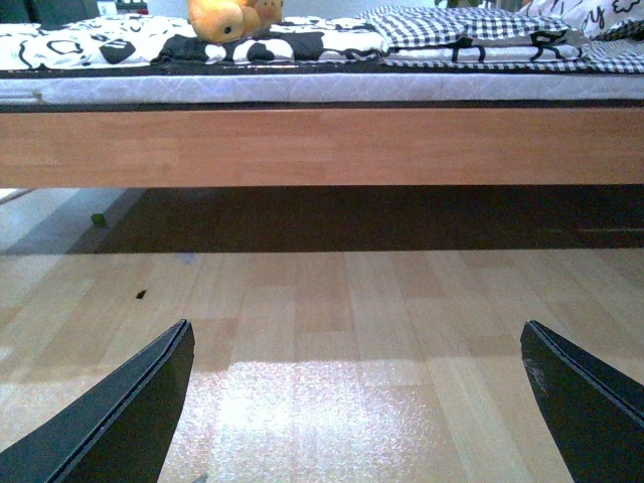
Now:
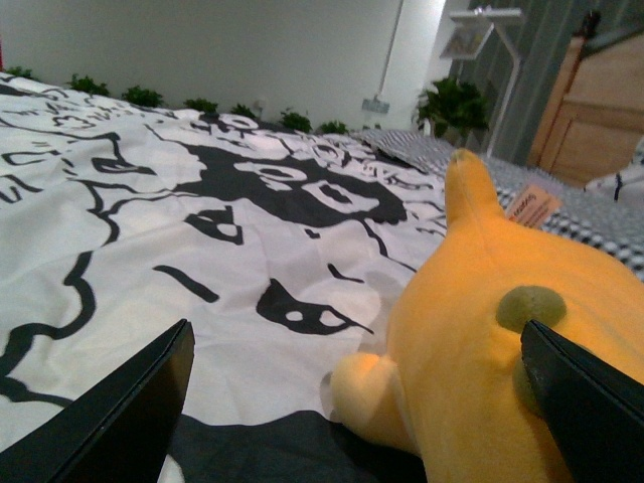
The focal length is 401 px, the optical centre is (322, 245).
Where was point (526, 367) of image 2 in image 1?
on the gripper
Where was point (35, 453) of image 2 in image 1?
on the gripper
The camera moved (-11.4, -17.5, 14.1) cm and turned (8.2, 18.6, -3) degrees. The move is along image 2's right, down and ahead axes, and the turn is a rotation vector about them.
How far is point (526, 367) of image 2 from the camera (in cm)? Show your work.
Same point in image 1: it moves with the camera, so can't triangulate
Depth ≈ 9.9 cm
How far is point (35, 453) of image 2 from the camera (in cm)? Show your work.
Same point in image 1: it moves with the camera, so can't triangulate
Depth ≈ 6.0 cm
